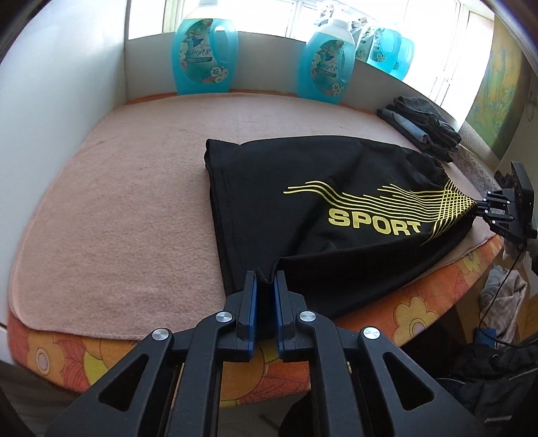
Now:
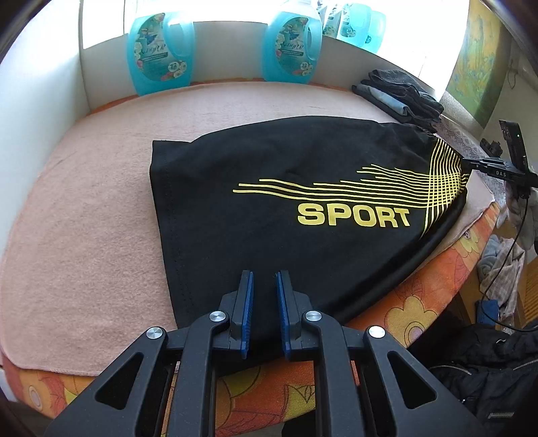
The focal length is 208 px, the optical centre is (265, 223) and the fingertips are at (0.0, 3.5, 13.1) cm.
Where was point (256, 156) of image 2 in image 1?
[301, 166]
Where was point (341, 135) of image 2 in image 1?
[367, 156]
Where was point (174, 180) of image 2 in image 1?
[233, 176]
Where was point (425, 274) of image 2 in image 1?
[429, 281]
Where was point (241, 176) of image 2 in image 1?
[289, 181]
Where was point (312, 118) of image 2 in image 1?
[344, 138]
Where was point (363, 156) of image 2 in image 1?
[384, 176]
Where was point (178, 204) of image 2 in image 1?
[236, 197]
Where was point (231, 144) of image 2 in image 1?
[280, 153]
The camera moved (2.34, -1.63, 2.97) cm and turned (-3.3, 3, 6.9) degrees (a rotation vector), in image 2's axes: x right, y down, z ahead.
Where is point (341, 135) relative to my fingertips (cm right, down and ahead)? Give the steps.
Same point in image 1: (367, 156)
Lens distortion: too large to triangulate
Estimated depth ≈ 24.4 cm
Right of the camera ≈ 10.1 cm
Down from the camera ≈ -11.7 cm
Offset = (right, down, depth) − fingertips = (10.1, -11.7, 24.4) − (0.0, 3.5, 13.1) = (10.1, -15.2, 11.3) cm
Between the fingers? no
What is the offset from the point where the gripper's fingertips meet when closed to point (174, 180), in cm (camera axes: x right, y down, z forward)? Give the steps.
Same point in image 1: (233, 176)
Lens distortion: too large to triangulate
Estimated depth ≈ 15.0 cm
Right of the camera ≈ -7.2 cm
Down from the camera ≈ -3.4 cm
Offset = (right, down, depth) − fingertips = (-7.2, -3.4, 15.0) − (0.0, 3.5, 13.1) = (-7.2, -6.9, 1.9) cm
Between the fingers? no
